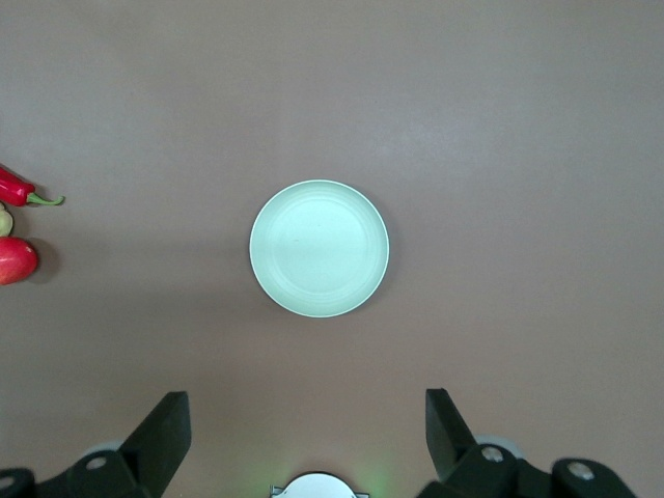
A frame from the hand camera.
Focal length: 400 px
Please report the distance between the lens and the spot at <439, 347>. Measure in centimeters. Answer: Around 69.3 cm
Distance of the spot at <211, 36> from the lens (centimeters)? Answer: Around 61.9 cm
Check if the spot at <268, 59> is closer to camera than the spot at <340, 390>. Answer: Yep
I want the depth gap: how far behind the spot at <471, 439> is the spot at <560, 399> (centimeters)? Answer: Around 58.6 cm
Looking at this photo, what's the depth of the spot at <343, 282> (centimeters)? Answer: Around 67.0 cm
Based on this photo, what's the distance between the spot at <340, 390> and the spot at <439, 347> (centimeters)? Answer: Around 19.1 cm
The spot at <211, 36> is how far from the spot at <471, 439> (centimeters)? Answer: Around 67.7 cm
